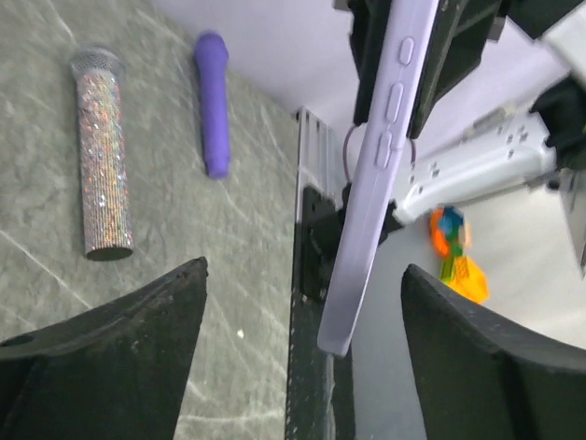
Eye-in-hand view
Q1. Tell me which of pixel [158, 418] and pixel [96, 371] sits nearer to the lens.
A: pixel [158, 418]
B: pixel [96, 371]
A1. B

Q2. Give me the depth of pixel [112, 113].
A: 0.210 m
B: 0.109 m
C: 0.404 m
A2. C

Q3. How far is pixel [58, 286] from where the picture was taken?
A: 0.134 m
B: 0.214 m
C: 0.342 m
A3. C

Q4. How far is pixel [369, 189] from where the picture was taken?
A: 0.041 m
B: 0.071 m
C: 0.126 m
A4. C

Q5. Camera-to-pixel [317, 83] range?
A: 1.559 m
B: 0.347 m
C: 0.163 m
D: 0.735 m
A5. D

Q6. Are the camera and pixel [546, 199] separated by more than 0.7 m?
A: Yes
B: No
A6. A

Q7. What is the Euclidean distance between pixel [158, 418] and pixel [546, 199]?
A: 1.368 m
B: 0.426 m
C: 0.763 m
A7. A

